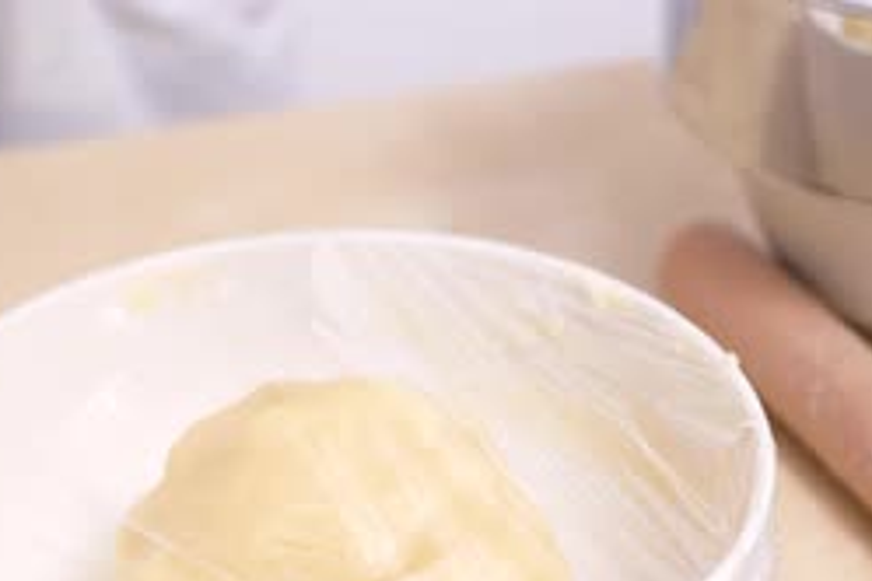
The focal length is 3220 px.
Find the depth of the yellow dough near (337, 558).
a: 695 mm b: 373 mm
a
